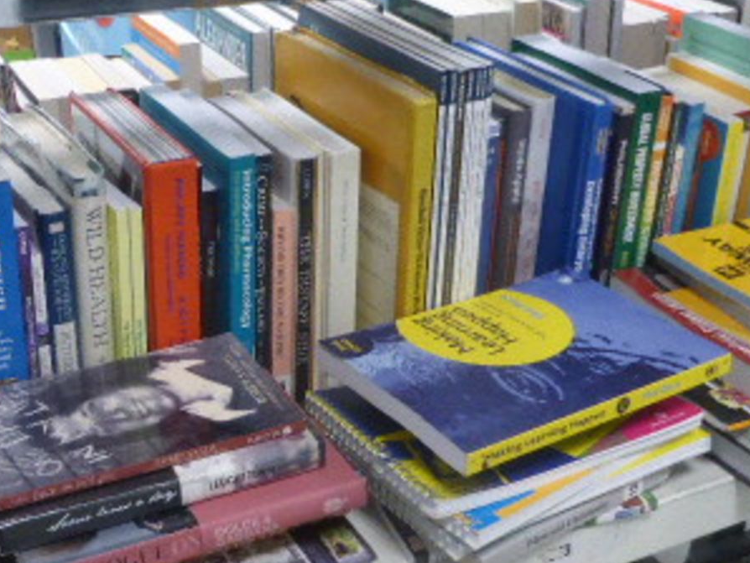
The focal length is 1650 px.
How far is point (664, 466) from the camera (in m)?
1.10
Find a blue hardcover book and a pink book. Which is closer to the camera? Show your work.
Blue hardcover book: at (520, 366), depth ~ 109.4 cm
Pink book: at (195, 530), depth ~ 97.4 cm
Compare the depths: 97.4 < 109.4
Closer to the camera: pink book
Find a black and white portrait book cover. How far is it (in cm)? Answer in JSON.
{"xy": [123, 420], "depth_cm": 101.0}
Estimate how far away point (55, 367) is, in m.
1.08
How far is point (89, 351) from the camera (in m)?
1.08
